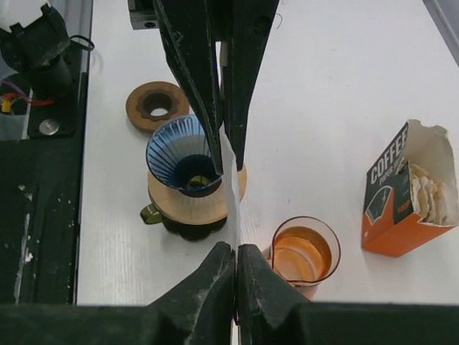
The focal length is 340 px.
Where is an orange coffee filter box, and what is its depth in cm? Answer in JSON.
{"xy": [412, 207], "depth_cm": 37.7}
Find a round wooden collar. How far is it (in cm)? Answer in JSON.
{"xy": [153, 95], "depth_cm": 55.2}
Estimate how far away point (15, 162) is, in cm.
50.8
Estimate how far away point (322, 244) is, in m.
0.387
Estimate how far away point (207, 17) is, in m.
0.138
